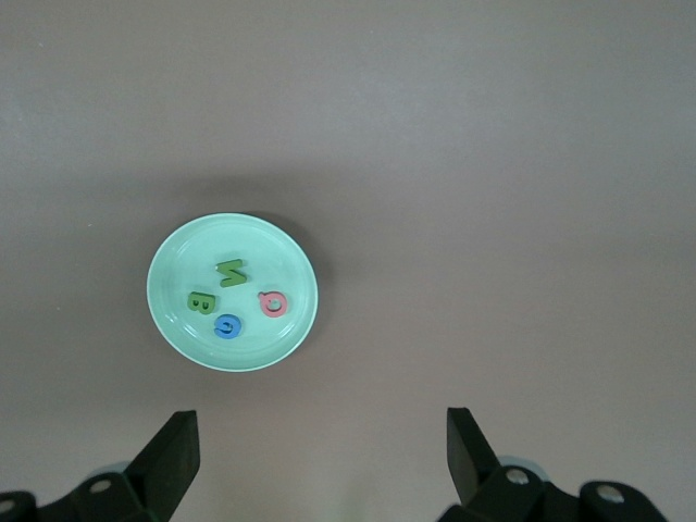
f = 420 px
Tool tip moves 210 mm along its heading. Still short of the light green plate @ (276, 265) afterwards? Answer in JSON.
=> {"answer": true}
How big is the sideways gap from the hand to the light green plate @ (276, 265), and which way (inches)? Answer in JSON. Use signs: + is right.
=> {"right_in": -2.9}
